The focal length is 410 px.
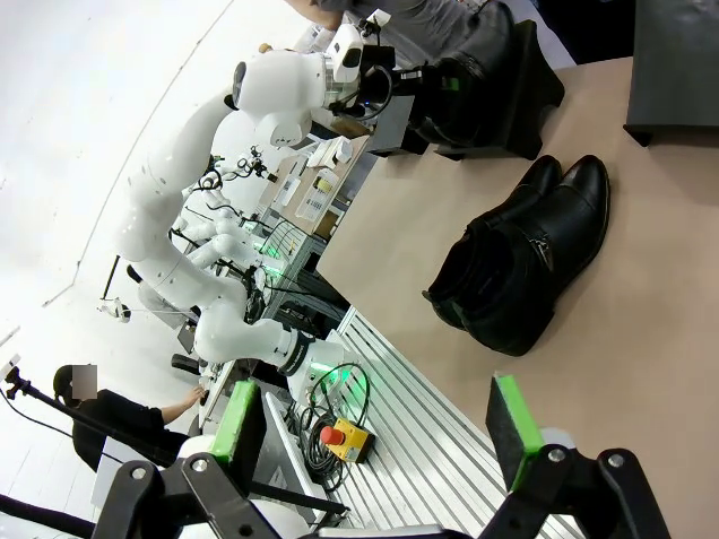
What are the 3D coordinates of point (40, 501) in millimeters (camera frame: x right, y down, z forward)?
(-1721, 1232, 1436)

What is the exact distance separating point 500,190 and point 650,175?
10.81 inches

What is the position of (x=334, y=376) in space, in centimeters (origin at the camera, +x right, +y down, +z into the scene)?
(-6.7, 28.2, 104.9)

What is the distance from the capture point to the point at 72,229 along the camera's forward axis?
10.438 feet

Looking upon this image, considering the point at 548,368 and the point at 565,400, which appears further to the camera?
the point at 548,368

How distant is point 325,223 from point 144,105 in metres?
2.396

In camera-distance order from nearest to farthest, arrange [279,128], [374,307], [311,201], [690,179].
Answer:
[690,179] < [279,128] < [374,307] < [311,201]

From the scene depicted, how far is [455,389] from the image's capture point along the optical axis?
0.516 m

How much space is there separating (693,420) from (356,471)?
0.711 metres

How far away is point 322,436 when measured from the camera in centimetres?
80.5

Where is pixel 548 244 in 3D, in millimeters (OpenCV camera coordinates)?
(203, -27, 406)

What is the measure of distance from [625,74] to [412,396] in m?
0.707

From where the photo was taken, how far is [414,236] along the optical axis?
81.5 cm

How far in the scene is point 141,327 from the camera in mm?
3516

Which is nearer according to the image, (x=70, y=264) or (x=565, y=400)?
(x=565, y=400)

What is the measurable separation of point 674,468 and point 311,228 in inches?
77.05

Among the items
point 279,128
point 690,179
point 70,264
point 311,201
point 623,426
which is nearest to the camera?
point 623,426

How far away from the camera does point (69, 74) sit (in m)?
2.773

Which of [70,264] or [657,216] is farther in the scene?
[70,264]

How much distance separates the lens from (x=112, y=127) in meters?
3.082

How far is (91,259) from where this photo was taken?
10.820 ft

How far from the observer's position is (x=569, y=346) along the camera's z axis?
0.398 m

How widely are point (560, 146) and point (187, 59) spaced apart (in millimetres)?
3619
